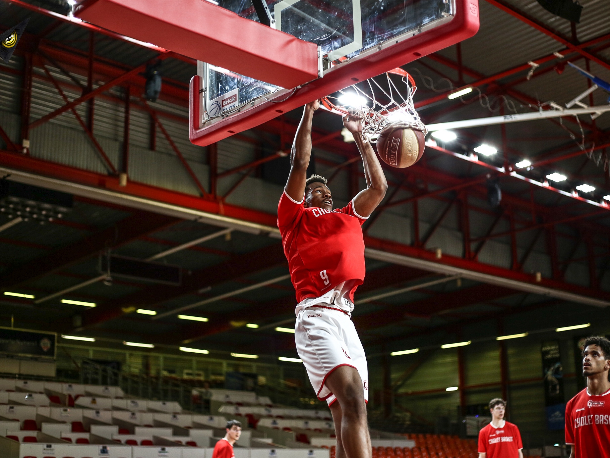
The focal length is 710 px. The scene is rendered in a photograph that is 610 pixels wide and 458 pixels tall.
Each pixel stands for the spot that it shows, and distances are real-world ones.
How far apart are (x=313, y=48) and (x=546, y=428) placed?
26700 millimetres

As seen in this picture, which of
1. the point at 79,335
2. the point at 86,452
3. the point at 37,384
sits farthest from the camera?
the point at 79,335

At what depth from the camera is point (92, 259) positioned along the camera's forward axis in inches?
891

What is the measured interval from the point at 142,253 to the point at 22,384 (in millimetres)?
5854

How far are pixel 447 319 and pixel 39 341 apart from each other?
688 inches

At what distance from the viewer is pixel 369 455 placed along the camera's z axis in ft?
13.3

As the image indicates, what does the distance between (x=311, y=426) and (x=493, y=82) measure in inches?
550

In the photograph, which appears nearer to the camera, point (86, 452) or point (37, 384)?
point (86, 452)

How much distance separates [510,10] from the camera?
1238 cm

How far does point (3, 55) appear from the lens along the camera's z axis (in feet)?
33.4

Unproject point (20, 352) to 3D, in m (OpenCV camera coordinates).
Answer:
(-10.42, 4.53, 26.02)

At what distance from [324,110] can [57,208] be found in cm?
643

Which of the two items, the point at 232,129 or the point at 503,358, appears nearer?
the point at 232,129

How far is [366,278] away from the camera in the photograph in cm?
2524

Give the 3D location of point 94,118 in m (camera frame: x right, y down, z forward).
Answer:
(-4.64, -2.44, 15.66)

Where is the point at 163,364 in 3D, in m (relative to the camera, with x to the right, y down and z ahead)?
(-6.54, 6.25, 32.81)

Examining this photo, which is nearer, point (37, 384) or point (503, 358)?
point (37, 384)

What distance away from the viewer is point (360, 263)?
480cm

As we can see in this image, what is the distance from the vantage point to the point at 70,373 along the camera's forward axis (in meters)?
28.5

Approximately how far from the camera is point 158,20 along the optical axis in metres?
4.17

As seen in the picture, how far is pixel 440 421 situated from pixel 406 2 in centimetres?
2772

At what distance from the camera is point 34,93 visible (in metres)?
15.0

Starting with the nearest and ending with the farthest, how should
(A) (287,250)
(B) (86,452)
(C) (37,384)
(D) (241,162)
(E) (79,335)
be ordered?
(A) (287,250) → (B) (86,452) → (D) (241,162) → (C) (37,384) → (E) (79,335)
